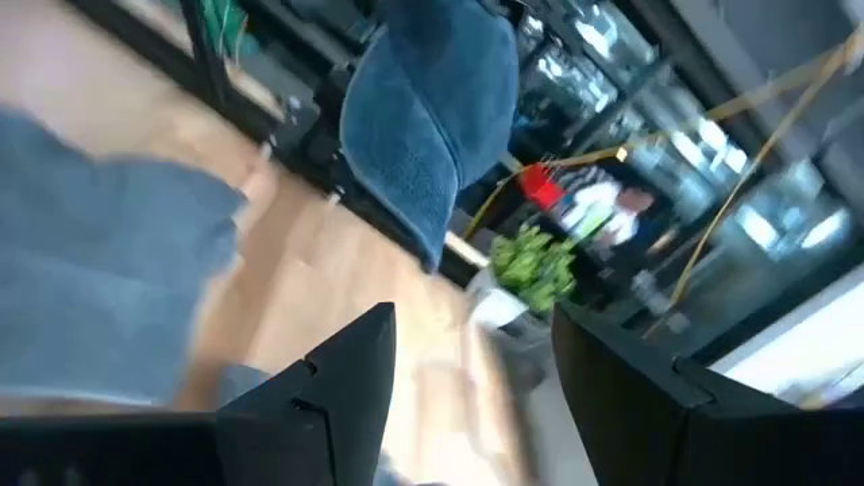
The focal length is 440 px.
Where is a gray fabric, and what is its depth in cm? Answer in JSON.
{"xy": [118, 234], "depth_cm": 25.4}
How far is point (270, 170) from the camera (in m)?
0.555
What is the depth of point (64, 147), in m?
0.261
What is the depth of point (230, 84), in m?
0.563
